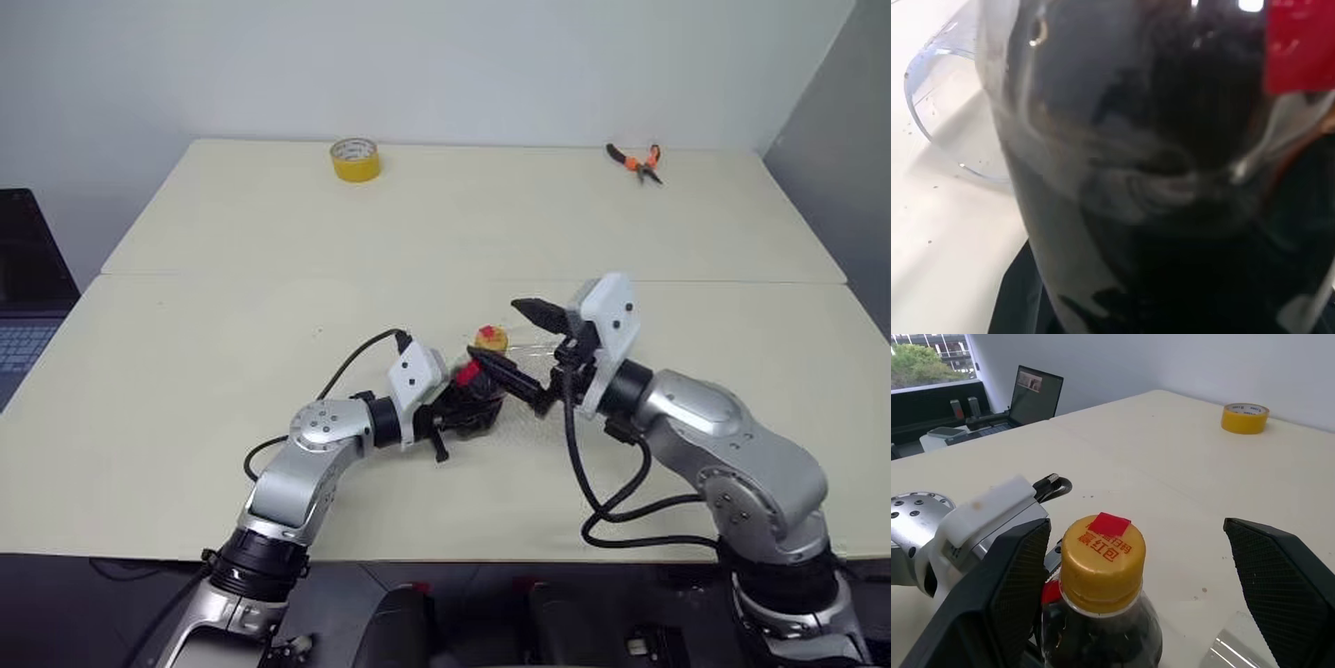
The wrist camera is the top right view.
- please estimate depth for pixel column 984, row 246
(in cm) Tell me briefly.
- Pixel column 984, row 246 is at a depth of 14.5 centimeters.
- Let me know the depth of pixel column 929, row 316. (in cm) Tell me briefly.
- The distance between the lens and pixel column 929, row 316 is 12.7 centimeters.
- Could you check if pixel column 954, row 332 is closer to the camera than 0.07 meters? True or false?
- False.
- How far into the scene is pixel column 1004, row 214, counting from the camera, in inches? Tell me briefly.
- From where the picture was taken, pixel column 1004, row 214 is about 6.1 inches away.
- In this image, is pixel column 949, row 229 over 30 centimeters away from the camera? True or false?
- False.
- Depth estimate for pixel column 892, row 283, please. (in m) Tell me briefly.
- In camera coordinates, pixel column 892, row 283 has a depth of 0.133 meters.
